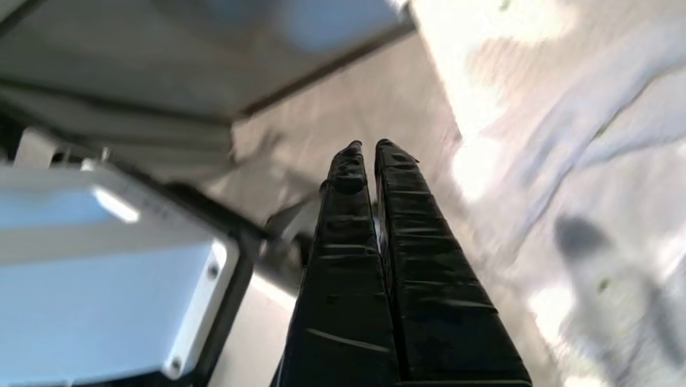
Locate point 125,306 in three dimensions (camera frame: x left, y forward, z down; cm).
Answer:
(17.5, 37.6, 9.1)

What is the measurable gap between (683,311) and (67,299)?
40.6 centimetres

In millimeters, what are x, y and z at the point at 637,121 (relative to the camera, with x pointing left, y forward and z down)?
(-184, 293, -45)

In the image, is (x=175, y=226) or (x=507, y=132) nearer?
(x=507, y=132)

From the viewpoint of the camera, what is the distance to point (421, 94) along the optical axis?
3.850ft

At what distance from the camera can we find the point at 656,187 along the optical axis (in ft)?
0.970

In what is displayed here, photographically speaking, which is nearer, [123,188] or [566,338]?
[566,338]

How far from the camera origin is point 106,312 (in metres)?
0.364

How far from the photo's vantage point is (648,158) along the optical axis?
0.294 m

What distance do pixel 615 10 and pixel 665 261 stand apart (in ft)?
0.555

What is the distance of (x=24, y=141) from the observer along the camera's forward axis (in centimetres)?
56.2

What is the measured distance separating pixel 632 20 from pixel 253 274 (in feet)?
1.143

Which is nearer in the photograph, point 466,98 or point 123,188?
point 466,98

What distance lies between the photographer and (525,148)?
0.332 m

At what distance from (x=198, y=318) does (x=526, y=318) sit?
11.10 inches

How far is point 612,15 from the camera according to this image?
12.49 inches

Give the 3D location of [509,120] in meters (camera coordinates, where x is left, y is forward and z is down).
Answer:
(-0.121, 0.343, -0.053)

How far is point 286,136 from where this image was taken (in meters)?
1.340

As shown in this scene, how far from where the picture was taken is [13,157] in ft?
1.851

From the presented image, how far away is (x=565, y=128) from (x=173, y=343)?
0.384m

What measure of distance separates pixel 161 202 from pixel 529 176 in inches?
13.71
